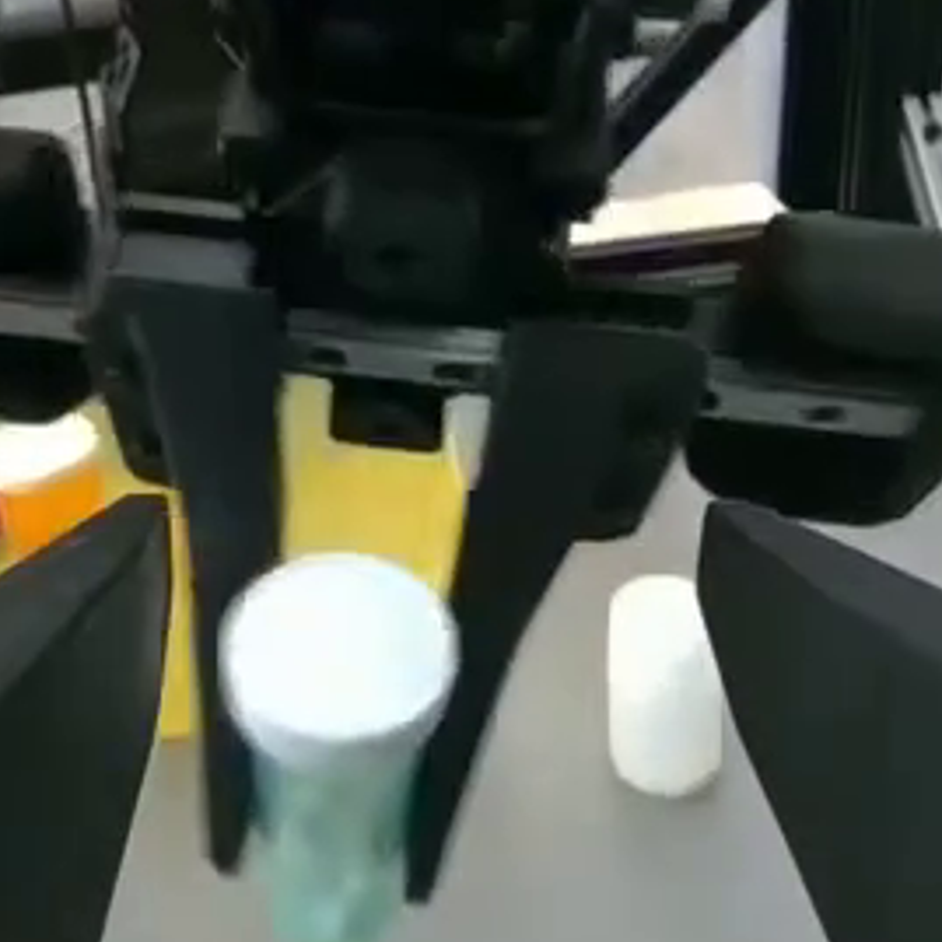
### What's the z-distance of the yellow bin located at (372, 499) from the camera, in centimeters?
approximately 48.0 centimeters

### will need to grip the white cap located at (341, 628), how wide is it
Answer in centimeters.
approximately 2.7 centimeters

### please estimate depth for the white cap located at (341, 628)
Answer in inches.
approximately 5.2 inches

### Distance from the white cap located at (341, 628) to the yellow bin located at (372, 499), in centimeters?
approximately 35.0 centimeters

